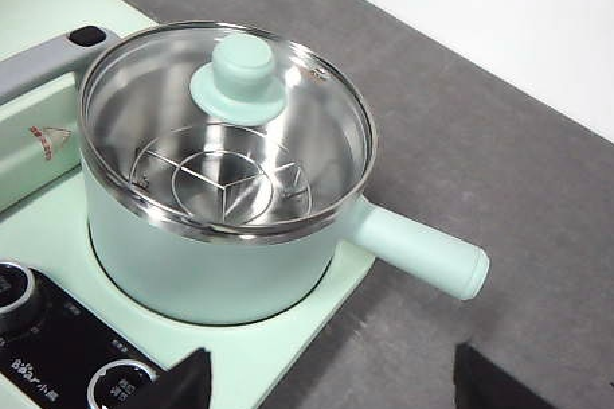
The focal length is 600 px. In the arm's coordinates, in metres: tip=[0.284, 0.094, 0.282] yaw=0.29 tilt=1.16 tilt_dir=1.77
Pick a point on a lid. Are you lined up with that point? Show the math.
Lid: at (196, 159)
Going straight down, the gripper lands: below the picture
Gap right in the picture: about -0.055 m
Gap up in the picture: about 0.224 m
Picture right, in the arm's axes = (cos(yaw), sin(yaw)) = (cos(0.29), sin(0.29)) = (0.958, 0.286)
Picture up, in the arm's axes = (-sin(yaw), cos(yaw)) = (-0.286, 0.958)
Move = gap right * picture right + gap up * picture up = -0.055 * (0.958, 0.286) + 0.224 * (-0.286, 0.958) = (-0.117, 0.199) m
New position = tip + move = (0.284, 0.094) + (-0.117, 0.199) = (0.167, 0.293) m
Length of the move = sqrt((-0.117)^2 + 0.199^2) = 0.231 m
Lined up (within 0.02 m)? 0.231 >= 0.02, so no
